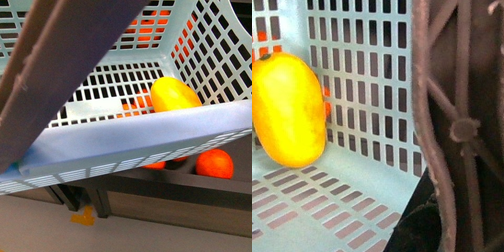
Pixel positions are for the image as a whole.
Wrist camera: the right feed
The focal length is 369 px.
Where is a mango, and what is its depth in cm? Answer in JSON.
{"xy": [285, 110], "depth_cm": 29.9}
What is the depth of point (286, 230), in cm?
26.9
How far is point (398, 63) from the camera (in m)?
0.292
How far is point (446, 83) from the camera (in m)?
0.073
